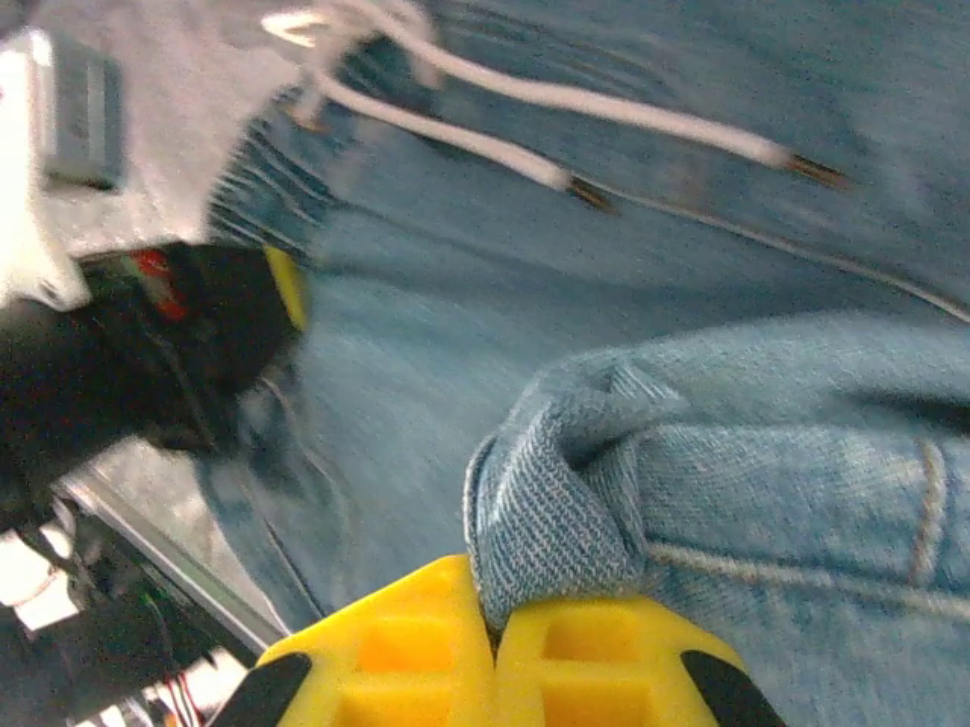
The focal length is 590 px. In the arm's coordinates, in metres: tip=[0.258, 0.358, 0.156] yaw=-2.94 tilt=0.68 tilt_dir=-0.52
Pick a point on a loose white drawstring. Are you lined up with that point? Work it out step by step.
Loose white drawstring: at (607, 114)
Spot straight below the gripper: (687, 457)
Gap right in the image ≈ -0.025 m
Gap up in the image ≈ 0.123 m
Image right, in the arm's axes = (cos(yaw), sin(yaw)) = (cos(-2.94), sin(-2.94)) = (-0.980, -0.200)
Image up, in the arm's axes = (-sin(yaw), cos(yaw)) = (0.200, -0.980)
Move = gap right × image right + gap up × image up = -0.025 × (-0.980, -0.200) + 0.123 × (0.200, -0.980) = (0.049, -0.116) m
Target = tip + move = (0.258, 0.358) + (0.049, -0.116) = (0.307, 0.242) m
Distance to move = √(0.049² + (-0.116)²) = 0.126 m
Lined up (within 0.02 m)? 0.126 ≥ 0.02, so no
